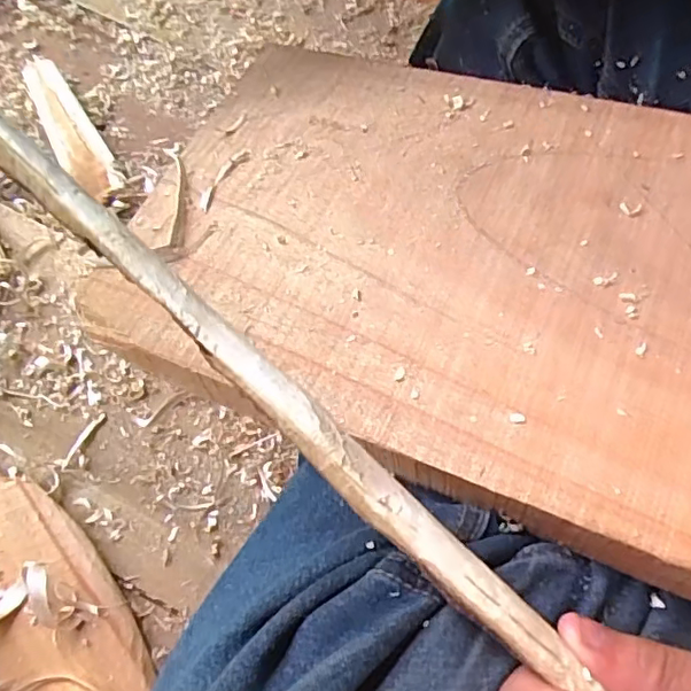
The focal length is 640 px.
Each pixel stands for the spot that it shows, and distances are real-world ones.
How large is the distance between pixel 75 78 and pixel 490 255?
40.7 cm

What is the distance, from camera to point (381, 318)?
255mm

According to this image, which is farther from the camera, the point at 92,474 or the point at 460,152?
the point at 92,474

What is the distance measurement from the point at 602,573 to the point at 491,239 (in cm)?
13.4

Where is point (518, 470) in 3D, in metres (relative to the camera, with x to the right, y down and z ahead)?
(0.059, 0.042, 0.216)

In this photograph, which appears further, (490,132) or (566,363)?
(490,132)

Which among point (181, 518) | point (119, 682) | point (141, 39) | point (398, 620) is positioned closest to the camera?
point (398, 620)

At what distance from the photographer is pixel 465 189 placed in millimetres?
283

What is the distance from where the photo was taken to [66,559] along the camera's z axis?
14.74 inches

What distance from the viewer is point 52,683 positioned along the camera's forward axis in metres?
0.351

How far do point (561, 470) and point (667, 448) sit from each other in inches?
1.39

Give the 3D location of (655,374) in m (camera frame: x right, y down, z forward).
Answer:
(0.110, 0.010, 0.227)

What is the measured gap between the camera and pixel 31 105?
1.630ft

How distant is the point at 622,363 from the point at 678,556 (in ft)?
0.222

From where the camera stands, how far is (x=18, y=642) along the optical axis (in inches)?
13.99

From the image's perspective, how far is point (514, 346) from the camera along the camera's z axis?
240mm

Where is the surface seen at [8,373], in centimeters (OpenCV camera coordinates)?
(-22.3, 1.9, 42.2)

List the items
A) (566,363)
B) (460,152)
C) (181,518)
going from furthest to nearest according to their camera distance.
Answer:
(181,518) > (460,152) > (566,363)

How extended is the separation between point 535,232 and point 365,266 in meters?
0.072

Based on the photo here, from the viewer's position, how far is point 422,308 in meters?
0.255

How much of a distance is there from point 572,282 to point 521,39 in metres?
0.134

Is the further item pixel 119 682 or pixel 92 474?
pixel 92 474

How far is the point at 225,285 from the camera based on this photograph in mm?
275
